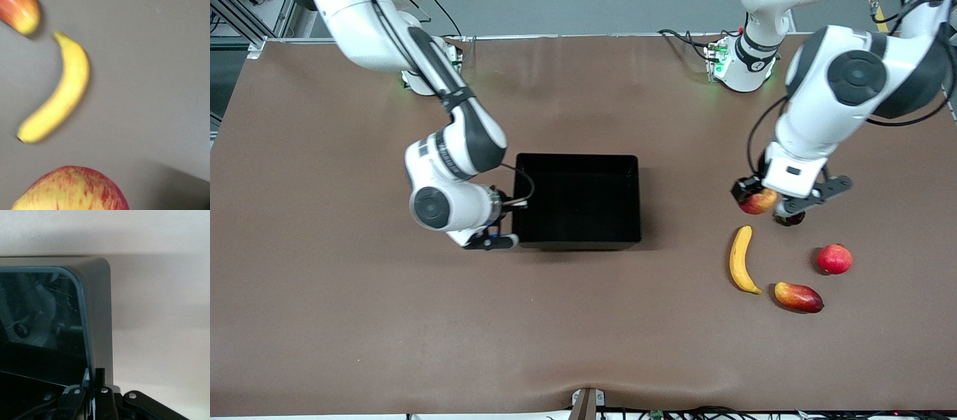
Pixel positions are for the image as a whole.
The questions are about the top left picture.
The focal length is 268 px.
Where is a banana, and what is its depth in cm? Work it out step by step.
Position in the image: (58, 99)
Opposite edges: (41, 139), (76, 42)
Size in pixels = sqrt((76 - 41)^2 + (139 - 42)^2) = 103 px
Actual size: about 16.6 cm
Depth = focal length * actual size / size in pixels = 268 * 16.6 / 103 = 43.2 cm
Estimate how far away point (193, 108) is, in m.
0.449
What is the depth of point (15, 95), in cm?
46.2
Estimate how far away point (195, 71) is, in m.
0.442
